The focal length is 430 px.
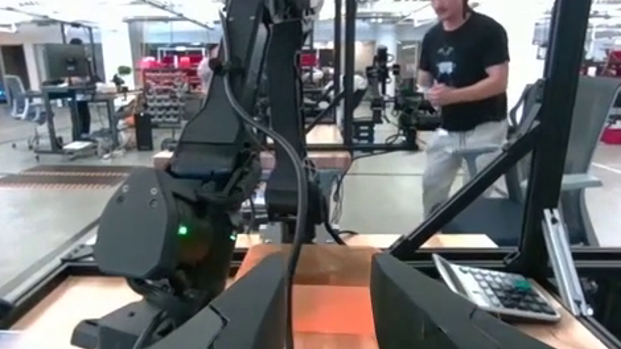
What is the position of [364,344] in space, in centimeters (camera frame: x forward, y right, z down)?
(50.1, 6.4, 20.3)

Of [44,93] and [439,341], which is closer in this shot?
[439,341]

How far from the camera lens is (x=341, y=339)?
509mm

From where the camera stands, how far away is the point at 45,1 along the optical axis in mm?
4568

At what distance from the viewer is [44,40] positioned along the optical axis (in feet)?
16.106

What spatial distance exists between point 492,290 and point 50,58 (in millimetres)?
5431

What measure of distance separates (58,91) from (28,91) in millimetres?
359

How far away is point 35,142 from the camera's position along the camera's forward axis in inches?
209.35

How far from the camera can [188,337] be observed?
62mm

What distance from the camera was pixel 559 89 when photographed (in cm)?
58.9

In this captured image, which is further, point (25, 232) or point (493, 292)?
point (25, 232)

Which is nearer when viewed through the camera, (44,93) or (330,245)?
(330,245)

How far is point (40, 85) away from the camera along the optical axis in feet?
15.824

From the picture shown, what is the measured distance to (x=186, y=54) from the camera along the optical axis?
493.0 centimetres

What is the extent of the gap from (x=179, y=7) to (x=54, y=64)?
1.571m

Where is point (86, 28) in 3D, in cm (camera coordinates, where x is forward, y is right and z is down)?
(481.5, -252.8, -164.3)

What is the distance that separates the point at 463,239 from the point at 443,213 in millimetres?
178
